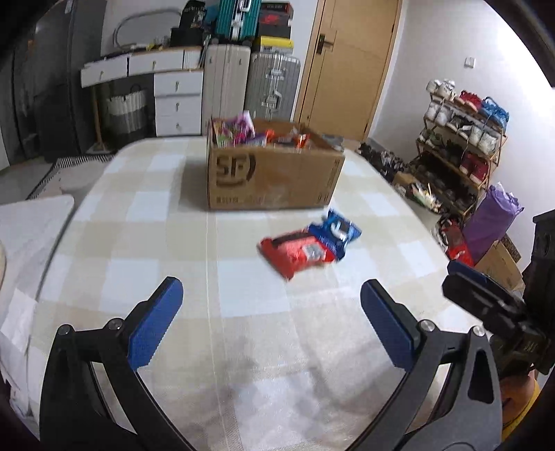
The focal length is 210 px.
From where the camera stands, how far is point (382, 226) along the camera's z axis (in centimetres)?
37.1

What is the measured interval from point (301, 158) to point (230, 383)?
297 mm

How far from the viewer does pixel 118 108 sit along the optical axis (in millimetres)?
1087

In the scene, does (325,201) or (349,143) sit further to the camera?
(349,143)

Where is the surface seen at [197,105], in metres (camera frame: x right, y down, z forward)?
(-0.513, -0.782, 1.281)

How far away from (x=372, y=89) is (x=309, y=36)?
92.9 cm

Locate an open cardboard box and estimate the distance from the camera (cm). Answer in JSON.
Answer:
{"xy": [274, 177], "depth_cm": 31.7}

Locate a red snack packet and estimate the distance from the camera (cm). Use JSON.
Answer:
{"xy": [295, 252], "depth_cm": 27.3}

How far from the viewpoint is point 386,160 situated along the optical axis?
1655mm

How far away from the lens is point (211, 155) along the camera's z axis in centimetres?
27.4

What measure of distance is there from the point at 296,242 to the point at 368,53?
237.7 cm

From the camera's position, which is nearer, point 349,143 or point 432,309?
point 432,309

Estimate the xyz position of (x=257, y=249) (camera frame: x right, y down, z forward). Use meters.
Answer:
(-0.020, 0.042, 0.289)

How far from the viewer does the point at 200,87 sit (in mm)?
1189

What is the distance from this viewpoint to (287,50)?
3.983ft

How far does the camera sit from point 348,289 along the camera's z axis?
0.852 feet

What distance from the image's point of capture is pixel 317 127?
210.0 cm

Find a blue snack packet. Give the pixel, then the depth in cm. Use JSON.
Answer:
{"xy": [335, 232], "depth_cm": 30.1}

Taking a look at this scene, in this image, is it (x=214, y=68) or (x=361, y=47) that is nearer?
(x=214, y=68)

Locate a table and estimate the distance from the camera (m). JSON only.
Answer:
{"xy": [146, 215], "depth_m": 0.298}

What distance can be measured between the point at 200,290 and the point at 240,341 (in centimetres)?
7.5
